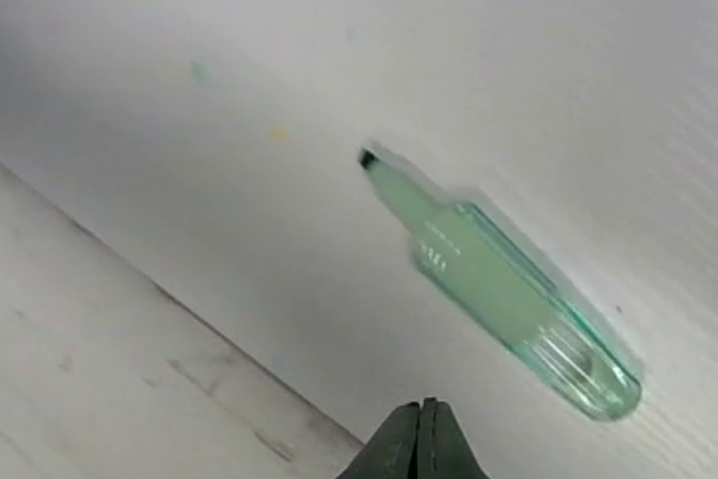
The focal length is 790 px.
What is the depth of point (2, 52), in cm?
27.0
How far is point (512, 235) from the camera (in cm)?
24.5
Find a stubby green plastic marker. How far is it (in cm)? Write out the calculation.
Position in the image: (510, 291)
Edge pixels: (363, 151), (633, 407)
Span in pixels = √((633 - 363)² + (407 - 151)²) = 372 px
Actual span ≈ 11.8 cm
Depth = focal length · actual span / span in pixels = 790 · 11.8 / 372 = 25.1 cm
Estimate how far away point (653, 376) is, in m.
0.245
